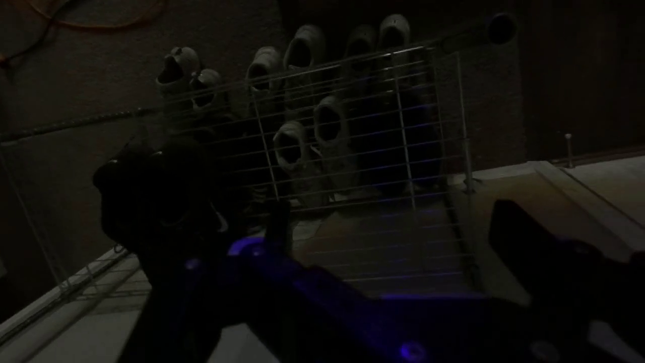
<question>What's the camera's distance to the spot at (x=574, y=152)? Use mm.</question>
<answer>About 1166mm.</answer>
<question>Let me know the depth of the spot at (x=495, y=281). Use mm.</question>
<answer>About 641mm.</answer>
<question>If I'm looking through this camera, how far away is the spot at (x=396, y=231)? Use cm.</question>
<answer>About 90.0cm.</answer>
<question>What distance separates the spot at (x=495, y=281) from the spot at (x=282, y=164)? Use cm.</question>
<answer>About 64.0cm.</answer>
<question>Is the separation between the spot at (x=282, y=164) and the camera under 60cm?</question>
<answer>No.</answer>
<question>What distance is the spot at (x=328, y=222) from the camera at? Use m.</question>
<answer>About 1.051m.</answer>
